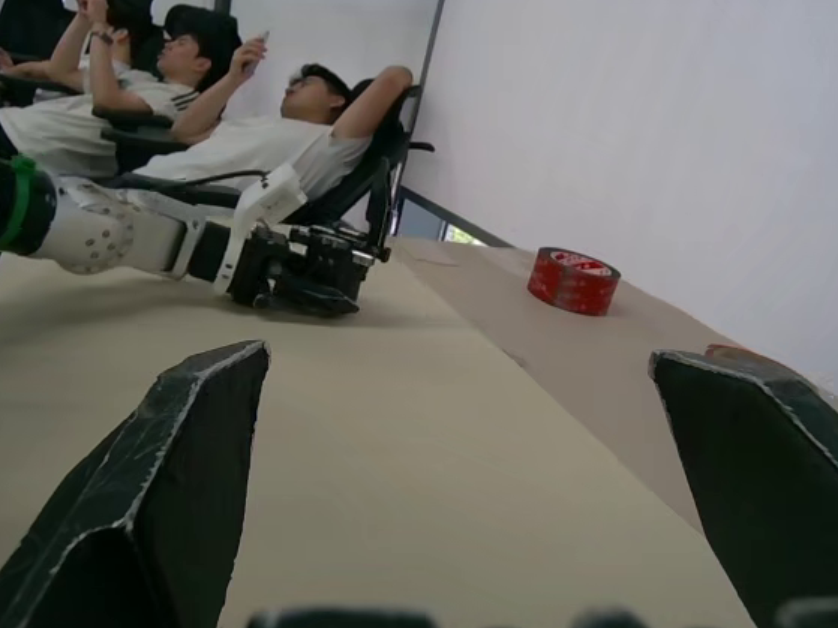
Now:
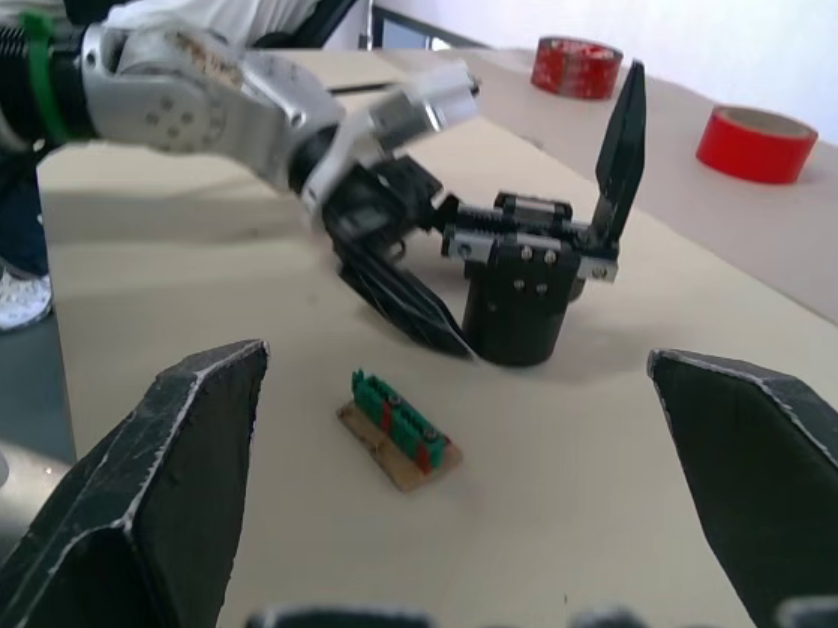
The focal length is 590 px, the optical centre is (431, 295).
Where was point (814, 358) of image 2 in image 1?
out of view
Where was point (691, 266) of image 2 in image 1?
[670, 542]
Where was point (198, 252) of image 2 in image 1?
hidden
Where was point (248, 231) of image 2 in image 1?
hidden
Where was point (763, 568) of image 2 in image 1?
on the gripper
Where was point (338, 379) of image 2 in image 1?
out of view
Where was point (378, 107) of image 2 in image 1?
moved
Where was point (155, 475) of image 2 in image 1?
on the gripper
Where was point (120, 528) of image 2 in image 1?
on the gripper
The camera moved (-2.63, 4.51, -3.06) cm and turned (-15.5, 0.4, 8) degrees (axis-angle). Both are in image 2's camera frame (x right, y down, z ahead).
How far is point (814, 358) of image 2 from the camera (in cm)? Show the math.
Match in image 1: out of view, so can't triangulate
Depth ≈ 30.9 cm
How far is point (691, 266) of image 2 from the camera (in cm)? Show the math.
Match in image 1: (670, 542)
Lens distortion: small
Without the rotation = (670, 542) rotated by (15.5, -0.4, -8) degrees = (669, 338)
Disparity in y = 338 - 266 = 72 px
Pixels from centre = 338 - 295 = 43 px
Depth = (focal length × move down - pixels from centre × move ahead) / disparity = (590 × 4.51 - 43 × (-3.06)) / 72 = (2660.9 - (-131.58)) / 72 = 2792.48 / 72 = 38.8 cm
